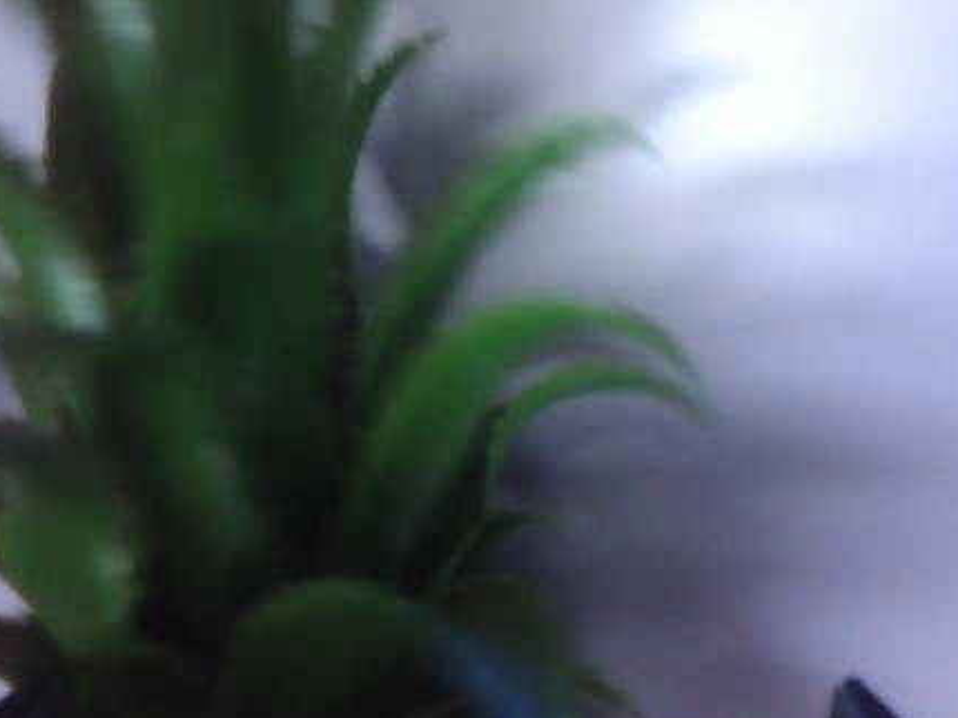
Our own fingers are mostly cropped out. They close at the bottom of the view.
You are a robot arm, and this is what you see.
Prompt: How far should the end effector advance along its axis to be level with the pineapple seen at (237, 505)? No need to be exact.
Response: about 13 mm

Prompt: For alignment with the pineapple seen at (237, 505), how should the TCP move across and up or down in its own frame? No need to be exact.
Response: left 21 mm / up 11 mm

